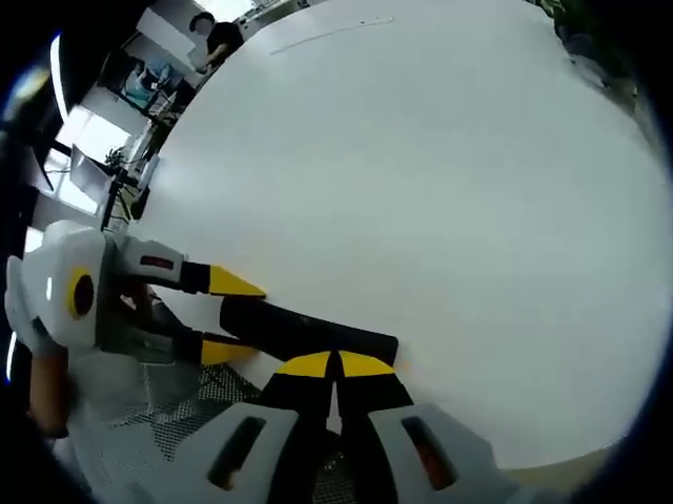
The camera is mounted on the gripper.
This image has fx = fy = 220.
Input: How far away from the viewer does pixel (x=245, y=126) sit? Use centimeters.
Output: Depth: 27 cm.
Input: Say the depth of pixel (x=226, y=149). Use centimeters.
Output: Roughly 28 cm from the viewpoint.
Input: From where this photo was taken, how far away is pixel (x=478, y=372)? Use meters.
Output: Around 0.10 m.
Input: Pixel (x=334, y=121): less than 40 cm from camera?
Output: yes
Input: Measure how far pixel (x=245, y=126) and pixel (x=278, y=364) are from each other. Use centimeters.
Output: Best guess: 31 cm.
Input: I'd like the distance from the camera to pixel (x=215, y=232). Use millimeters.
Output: 233 mm, roughly.
